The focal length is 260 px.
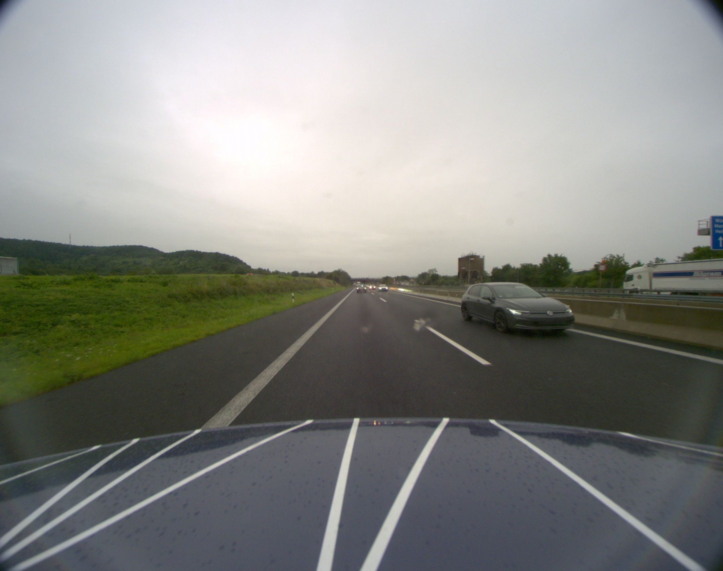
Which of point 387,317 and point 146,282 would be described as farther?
point 146,282

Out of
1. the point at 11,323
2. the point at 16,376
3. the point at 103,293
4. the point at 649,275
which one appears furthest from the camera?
the point at 649,275

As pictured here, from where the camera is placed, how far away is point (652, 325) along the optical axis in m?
6.63

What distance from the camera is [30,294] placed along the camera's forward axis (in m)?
10.3

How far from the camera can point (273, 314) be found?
15.3 metres

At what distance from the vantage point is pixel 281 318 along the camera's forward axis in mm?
13608

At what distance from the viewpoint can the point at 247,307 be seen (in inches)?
752

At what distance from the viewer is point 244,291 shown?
72.7ft

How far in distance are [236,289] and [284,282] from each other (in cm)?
1800

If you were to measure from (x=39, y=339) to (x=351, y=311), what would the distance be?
12.3 meters

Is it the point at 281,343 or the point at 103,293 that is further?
the point at 103,293

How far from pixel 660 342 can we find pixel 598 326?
1757mm

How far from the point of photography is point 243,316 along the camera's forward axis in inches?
550

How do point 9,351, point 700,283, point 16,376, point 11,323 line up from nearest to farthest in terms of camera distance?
point 16,376
point 9,351
point 11,323
point 700,283

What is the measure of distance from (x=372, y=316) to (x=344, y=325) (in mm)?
3072

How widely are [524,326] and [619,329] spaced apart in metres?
2.26

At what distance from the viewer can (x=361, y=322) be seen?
11.3 metres

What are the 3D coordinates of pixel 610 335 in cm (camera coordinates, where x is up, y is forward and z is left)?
(-138, 746, -693)

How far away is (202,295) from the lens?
53.9ft

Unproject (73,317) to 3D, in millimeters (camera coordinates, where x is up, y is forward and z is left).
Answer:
(-1086, 8910, 9901)

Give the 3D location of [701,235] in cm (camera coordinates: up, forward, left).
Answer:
(532, 2848, -3587)

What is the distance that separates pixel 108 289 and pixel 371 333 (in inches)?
552
